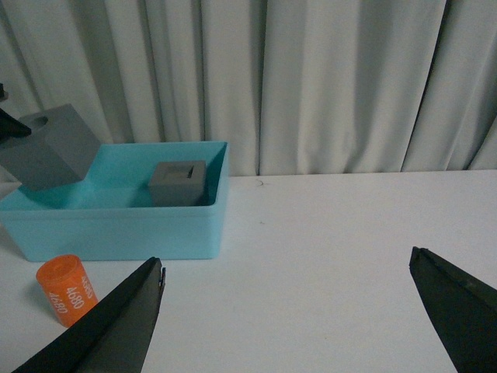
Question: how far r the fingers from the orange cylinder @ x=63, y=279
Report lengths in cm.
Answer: 33.0

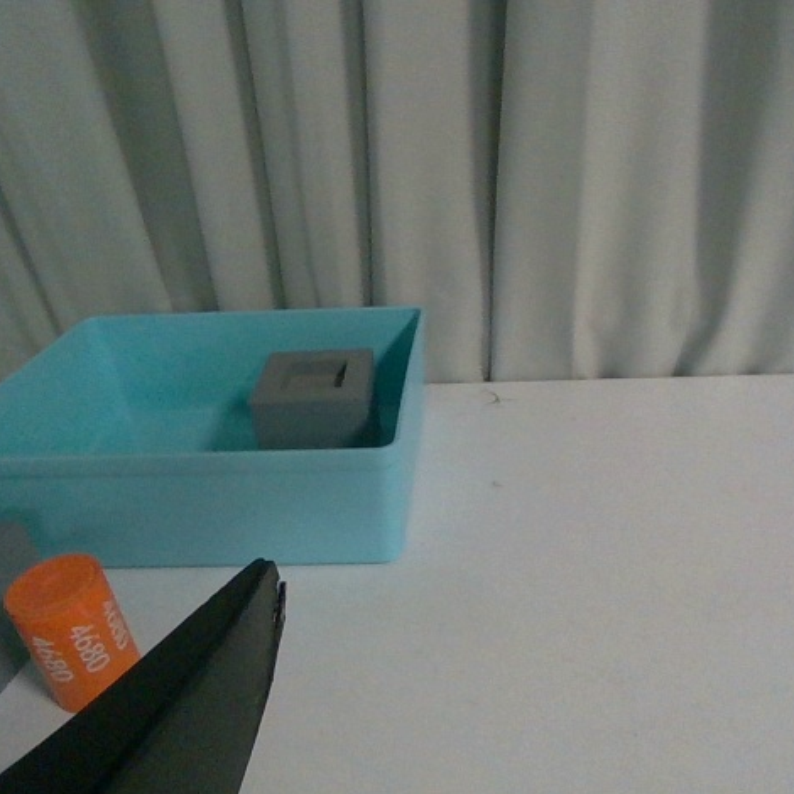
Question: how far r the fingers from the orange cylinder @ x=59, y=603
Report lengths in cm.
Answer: 33.3

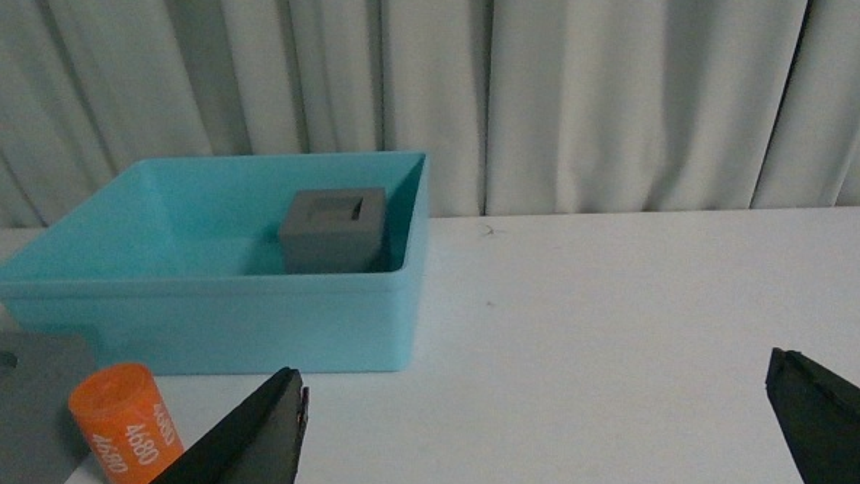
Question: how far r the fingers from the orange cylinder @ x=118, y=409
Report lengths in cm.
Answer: 33.1

